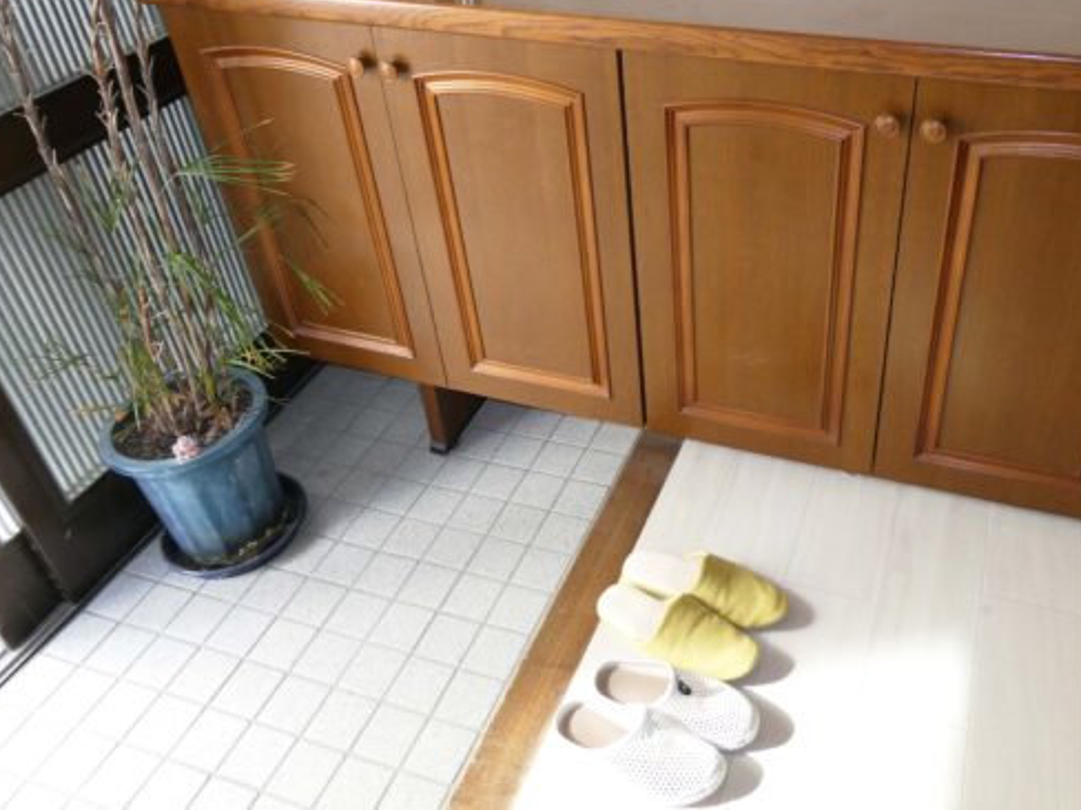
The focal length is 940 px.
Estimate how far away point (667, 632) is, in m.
1.444
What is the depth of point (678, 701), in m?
1.319
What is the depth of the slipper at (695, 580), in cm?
154.6
